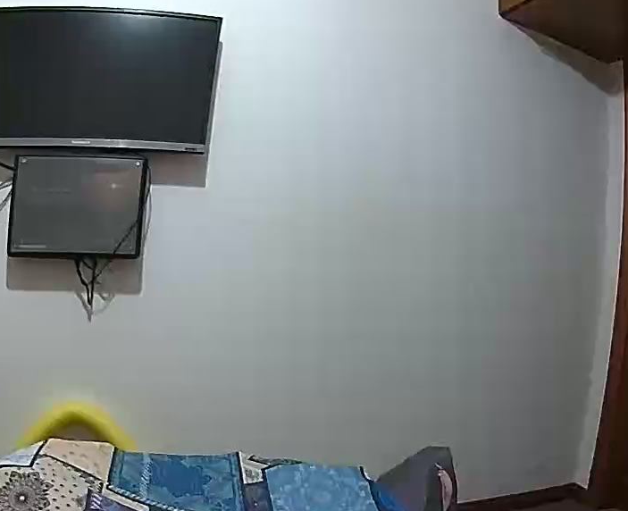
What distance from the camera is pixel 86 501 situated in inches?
27.61

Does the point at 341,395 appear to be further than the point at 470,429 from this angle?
No

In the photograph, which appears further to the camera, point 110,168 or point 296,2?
point 296,2

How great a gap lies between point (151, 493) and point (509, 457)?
162.3cm

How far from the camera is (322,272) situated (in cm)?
173.2

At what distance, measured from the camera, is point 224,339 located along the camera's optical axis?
163.0 centimetres

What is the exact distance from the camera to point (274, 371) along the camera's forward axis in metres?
1.680

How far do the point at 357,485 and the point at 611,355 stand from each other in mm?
1613

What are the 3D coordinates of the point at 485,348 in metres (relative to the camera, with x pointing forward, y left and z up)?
(1.944, -0.635, -0.335)

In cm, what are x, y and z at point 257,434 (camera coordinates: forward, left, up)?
(166.3, 18.3, -55.9)

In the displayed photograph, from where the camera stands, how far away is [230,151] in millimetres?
1638

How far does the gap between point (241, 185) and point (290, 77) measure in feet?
1.270

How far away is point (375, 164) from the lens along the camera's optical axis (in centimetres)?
179.2

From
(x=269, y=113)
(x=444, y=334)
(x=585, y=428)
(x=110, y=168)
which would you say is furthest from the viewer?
(x=585, y=428)

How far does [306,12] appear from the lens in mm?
1717

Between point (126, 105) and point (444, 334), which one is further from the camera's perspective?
point (444, 334)

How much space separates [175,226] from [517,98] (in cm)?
136.1

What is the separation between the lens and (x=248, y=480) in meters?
0.964

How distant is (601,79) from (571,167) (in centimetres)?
50.6

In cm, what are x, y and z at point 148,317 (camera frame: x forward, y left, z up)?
(155.7, 48.6, -16.9)

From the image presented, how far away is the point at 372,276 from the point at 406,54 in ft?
2.599

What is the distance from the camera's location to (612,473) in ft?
6.314

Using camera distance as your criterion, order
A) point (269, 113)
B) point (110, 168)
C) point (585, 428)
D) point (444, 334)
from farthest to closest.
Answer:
point (585, 428), point (444, 334), point (269, 113), point (110, 168)
